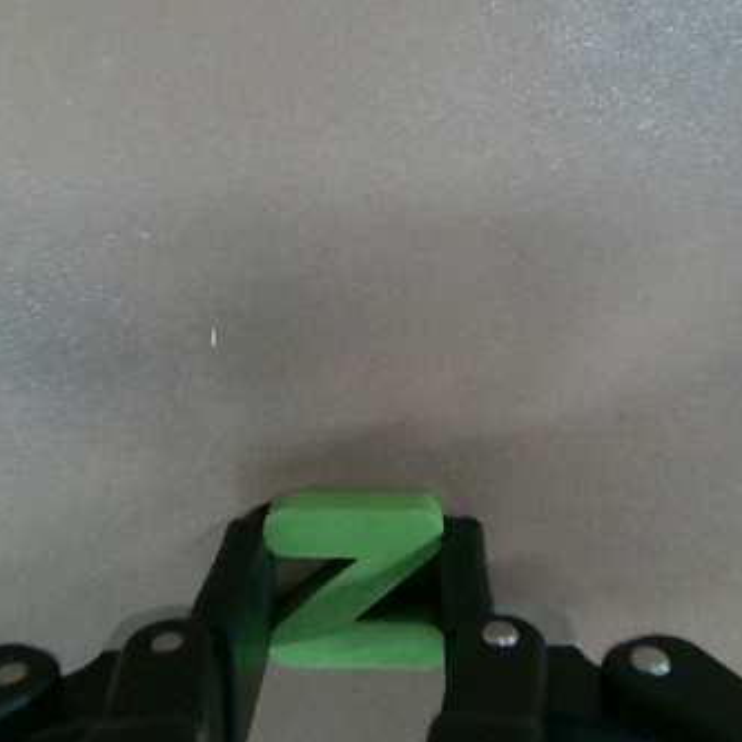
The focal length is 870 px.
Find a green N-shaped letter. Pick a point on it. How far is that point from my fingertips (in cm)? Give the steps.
Where the fingertips would meet: pixel (354, 564), depth ≈ 16.4 cm
Green N-shaped letter: pixel (384, 531), depth ≈ 14.7 cm
Ahead = object depth - fingertip depth = 14.7 - 16.4 = -1.7 cm
Right of the fingertips ≈ 0.6 cm
Down from the fingertips ≈ -1.2 cm
Total distance = sqrt(ahead^2 + right^2 + down^2) = sqrt((-1.7)^2 + 0.6^2 + (-1.2)^2) = 2.2 cm
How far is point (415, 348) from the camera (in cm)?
15.4
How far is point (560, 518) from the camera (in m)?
0.15
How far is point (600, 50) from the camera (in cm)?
14.9
